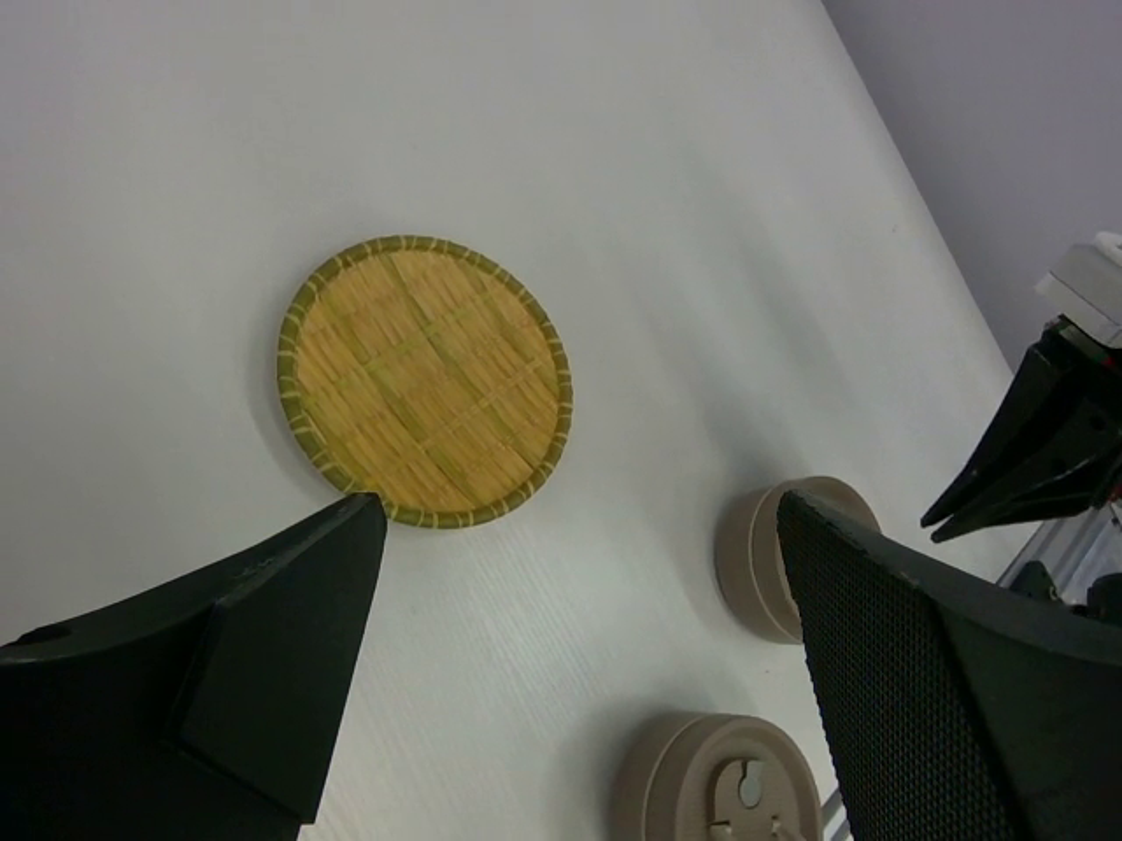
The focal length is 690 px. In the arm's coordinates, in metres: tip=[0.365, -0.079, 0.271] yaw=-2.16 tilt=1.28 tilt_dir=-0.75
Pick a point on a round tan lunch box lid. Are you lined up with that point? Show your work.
Round tan lunch box lid: pixel (703, 778)
Spot straight below the gripper: (344, 609)
Error right in the picture ≈ 0.194 m
Error up in the picture ≈ -0.085 m
Picture right, in the arm's axes = (cos(yaw), sin(yaw)) = (cos(-2.16), sin(-2.16)) = (-0.556, -0.831)
Picture up, in the arm's axes = (-sin(yaw), cos(yaw)) = (0.831, -0.556)
Move = error right * picture right + error up * picture up = 0.194 * (-0.556, -0.831) + (-0.085) * (0.831, -0.556) = (-0.178, -0.114) m
Goal = tip + move = (0.365, -0.079) + (-0.178, -0.114) = (0.187, -0.193) m
Length of the move = sqrt((-0.178)^2 + (-0.114)^2) = 0.211 m
Lined up (within 0.02 m)? 0.211 >= 0.02, so no
